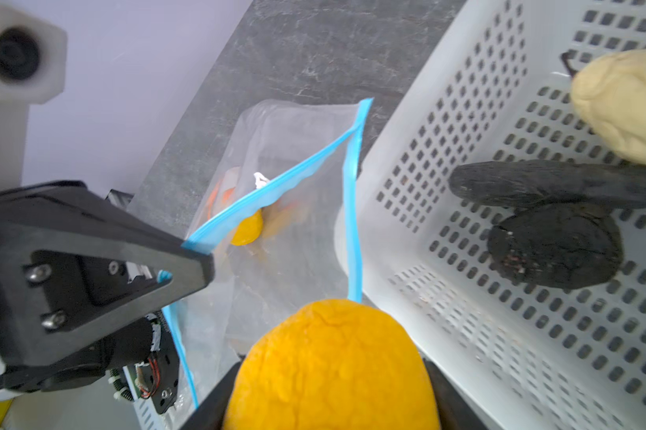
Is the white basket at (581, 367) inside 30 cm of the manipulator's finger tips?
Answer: Yes
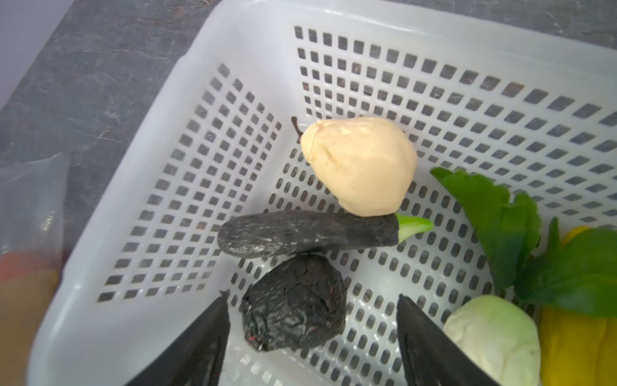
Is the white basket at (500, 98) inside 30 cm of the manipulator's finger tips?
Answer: Yes
